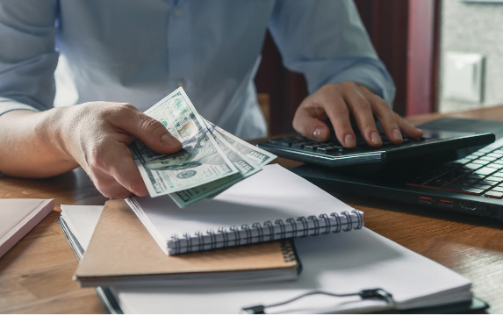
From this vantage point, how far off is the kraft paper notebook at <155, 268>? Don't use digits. Forty-eight centimetres.
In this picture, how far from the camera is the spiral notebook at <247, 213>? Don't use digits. Fifty-four centimetres.
